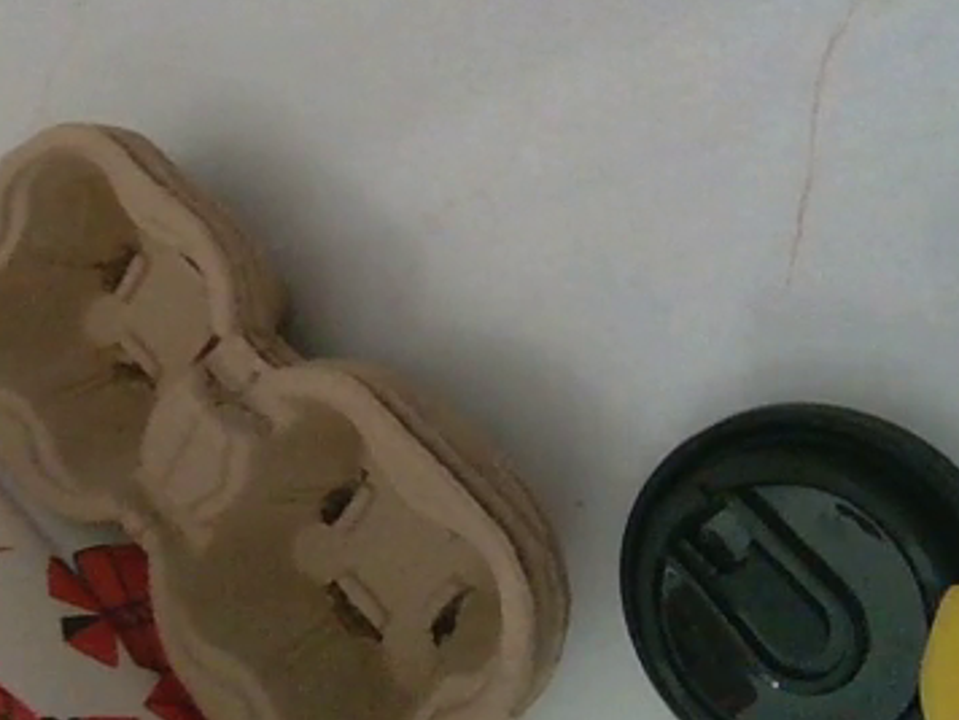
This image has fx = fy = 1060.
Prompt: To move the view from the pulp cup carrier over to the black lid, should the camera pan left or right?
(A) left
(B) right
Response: B

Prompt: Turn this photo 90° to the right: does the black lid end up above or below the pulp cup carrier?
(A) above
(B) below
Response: B

